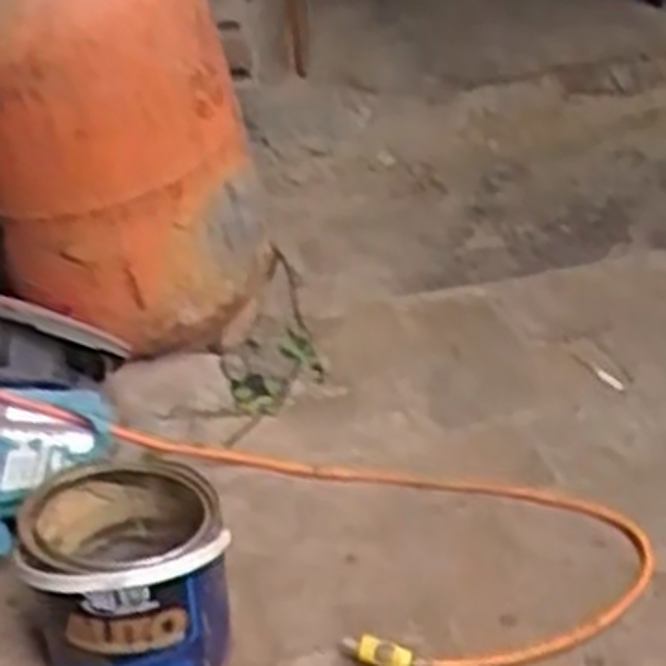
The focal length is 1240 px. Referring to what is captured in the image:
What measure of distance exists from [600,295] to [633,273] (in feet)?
0.218

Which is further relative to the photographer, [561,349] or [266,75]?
[266,75]

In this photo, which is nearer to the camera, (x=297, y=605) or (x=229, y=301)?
(x=297, y=605)

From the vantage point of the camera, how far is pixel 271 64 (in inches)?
70.05

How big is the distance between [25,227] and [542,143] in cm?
84.2

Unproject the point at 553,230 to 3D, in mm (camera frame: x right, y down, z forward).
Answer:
(293, -136, 1657)

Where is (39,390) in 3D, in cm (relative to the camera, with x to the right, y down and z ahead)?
(-29.4, 5.8, 124.5)

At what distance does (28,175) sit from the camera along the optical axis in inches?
49.14

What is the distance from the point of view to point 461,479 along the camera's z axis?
123.5 cm

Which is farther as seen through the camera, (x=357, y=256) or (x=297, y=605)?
(x=357, y=256)

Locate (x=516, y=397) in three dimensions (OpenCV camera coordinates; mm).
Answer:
(201, 71, 1369)

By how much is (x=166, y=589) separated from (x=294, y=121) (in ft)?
3.198

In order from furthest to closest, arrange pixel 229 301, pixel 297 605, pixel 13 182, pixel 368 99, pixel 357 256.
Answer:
pixel 368 99
pixel 357 256
pixel 229 301
pixel 13 182
pixel 297 605

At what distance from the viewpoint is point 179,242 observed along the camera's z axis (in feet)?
4.380

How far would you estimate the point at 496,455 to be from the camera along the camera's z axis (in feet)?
4.184

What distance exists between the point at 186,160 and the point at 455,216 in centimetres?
49.4

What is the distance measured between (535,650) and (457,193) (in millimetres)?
840

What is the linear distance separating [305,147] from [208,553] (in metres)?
0.944

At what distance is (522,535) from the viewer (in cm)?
117.3

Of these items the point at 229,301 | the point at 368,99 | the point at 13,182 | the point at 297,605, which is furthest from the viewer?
the point at 368,99

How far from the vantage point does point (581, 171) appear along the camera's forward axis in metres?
1.777

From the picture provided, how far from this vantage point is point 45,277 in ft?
4.379

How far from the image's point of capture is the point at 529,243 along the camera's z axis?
1589 mm
